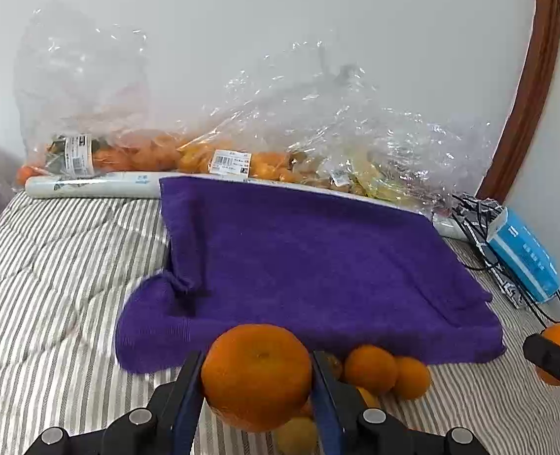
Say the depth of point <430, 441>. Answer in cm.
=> 6.1cm
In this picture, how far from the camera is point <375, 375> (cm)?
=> 18.4cm
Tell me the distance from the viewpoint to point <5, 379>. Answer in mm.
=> 133mm
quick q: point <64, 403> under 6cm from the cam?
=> no
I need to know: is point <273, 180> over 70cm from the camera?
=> no
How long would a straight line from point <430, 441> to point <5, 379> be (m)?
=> 0.264m
